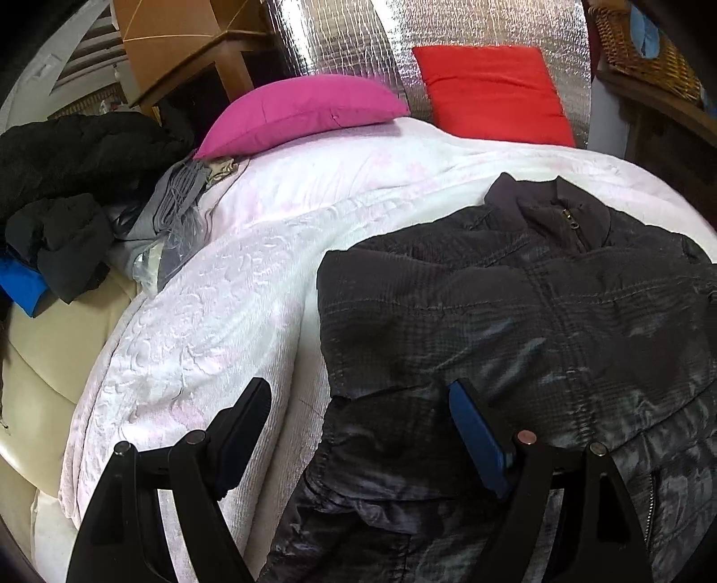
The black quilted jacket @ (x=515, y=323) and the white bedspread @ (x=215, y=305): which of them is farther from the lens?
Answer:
white bedspread
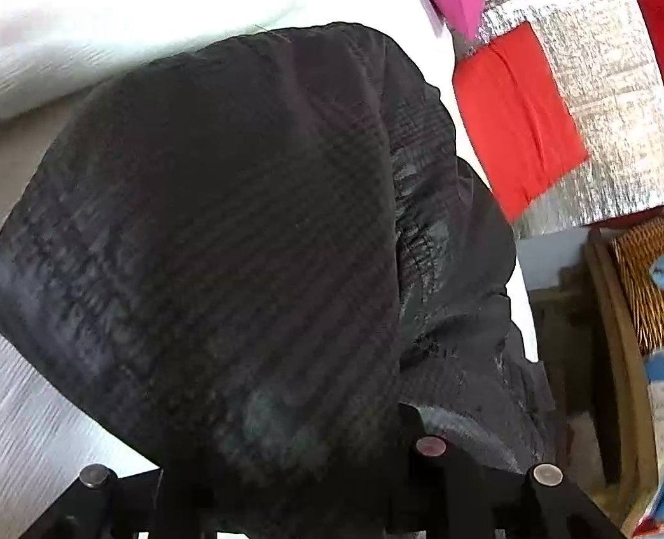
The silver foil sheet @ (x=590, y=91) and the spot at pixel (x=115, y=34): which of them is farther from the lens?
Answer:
silver foil sheet @ (x=590, y=91)
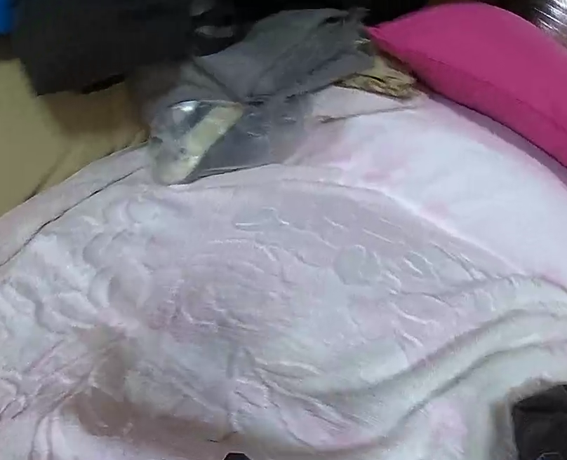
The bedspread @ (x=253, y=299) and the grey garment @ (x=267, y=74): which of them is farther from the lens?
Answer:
grey garment
